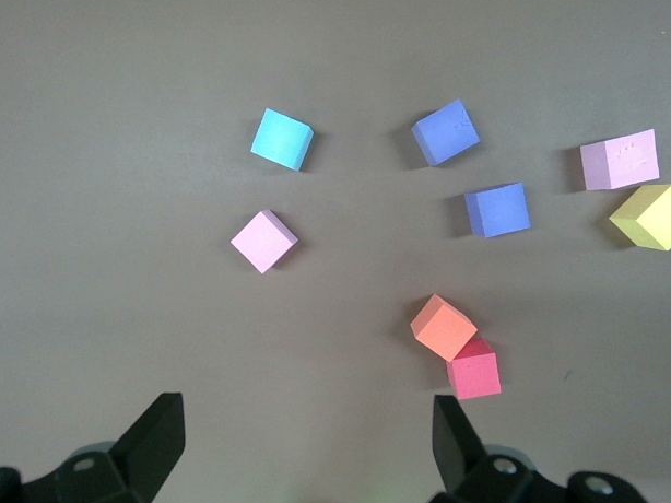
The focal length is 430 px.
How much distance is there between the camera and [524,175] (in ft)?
1.977

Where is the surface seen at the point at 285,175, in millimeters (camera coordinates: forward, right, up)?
(617, -72, 110)

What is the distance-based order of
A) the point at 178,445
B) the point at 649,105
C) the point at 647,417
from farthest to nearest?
1. the point at 647,417
2. the point at 649,105
3. the point at 178,445

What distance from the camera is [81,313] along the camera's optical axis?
0.658m

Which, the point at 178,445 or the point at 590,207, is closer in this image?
the point at 178,445

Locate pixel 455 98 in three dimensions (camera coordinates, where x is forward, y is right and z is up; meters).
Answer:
(0.592, 0.167, 0.212)

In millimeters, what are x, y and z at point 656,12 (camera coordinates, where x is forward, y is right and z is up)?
(566, 425, 316)

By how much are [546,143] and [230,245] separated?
0.478 metres

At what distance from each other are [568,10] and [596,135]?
170mm

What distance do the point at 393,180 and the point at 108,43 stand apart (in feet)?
1.478

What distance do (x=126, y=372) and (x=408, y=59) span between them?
0.637 meters

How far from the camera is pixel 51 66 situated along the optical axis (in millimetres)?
609

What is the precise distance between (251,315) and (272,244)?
0.139 meters

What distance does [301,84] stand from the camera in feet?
1.964

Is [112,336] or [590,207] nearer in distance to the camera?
[590,207]

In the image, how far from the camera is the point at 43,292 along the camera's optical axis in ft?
2.153

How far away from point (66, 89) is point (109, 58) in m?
0.080

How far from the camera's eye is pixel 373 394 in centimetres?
65.6

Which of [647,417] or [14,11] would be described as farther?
[647,417]

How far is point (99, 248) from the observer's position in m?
0.643

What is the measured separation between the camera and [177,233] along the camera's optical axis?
63.4 centimetres

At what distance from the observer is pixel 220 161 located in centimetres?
61.7

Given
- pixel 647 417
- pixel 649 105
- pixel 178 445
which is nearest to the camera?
pixel 178 445
